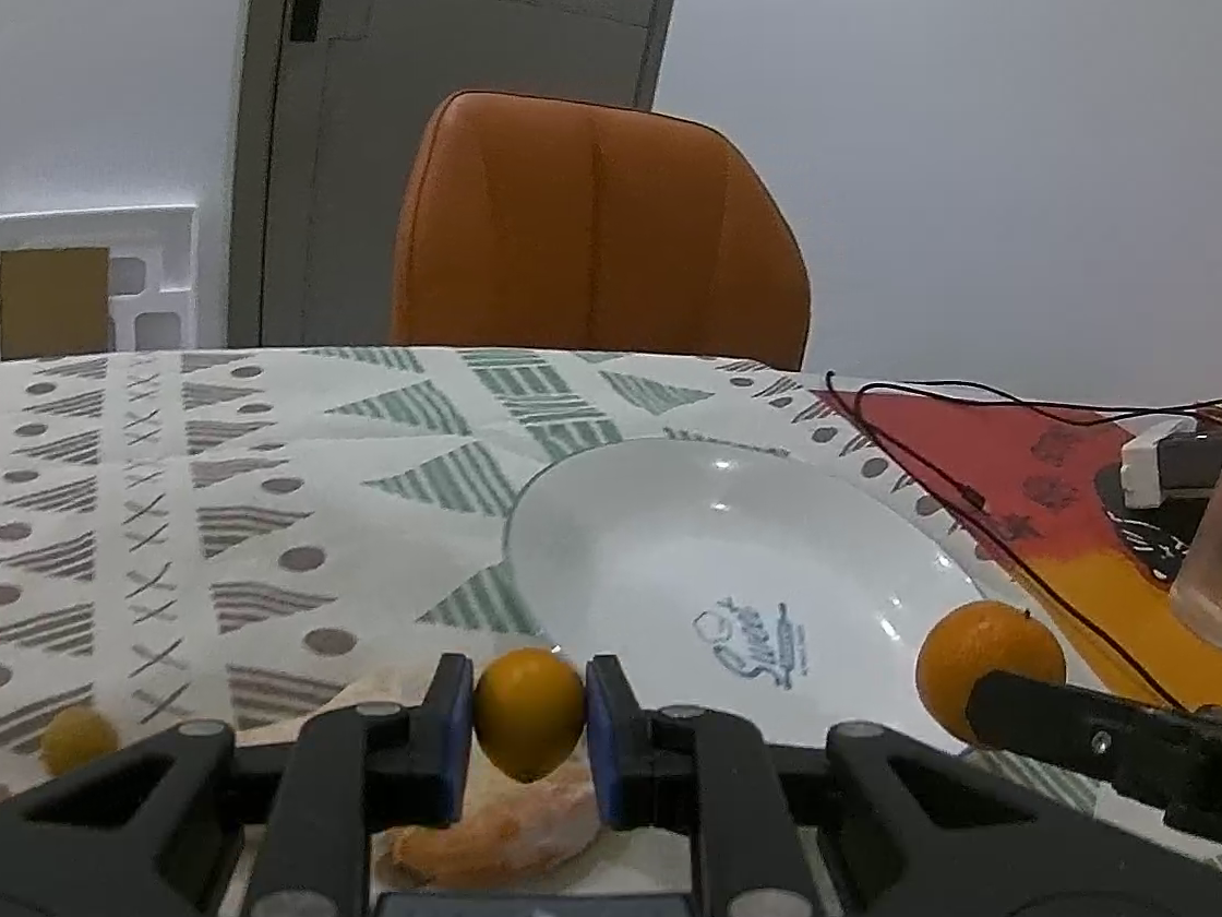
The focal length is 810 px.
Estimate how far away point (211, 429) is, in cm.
39.9
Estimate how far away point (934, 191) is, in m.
1.005
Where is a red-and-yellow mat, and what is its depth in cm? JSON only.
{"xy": [1032, 475], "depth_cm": 55.4}
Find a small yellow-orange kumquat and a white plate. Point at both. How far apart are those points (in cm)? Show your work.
Small yellow-orange kumquat: pixel (527, 710), depth ≈ 12.8 cm
White plate: pixel (650, 519), depth ≈ 36.3 cm
Offset across the image ≈ 5.7 cm
Depth offset = 36.3 − 12.8 = 23.5 cm
Straight-line distance = √(offset across the image² + depth offset²) = √(5.7² + 23.5²) = 24.2 cm
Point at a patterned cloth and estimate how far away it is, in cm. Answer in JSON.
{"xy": [107, 497], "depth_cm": 33.1}
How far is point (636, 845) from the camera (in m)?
0.230
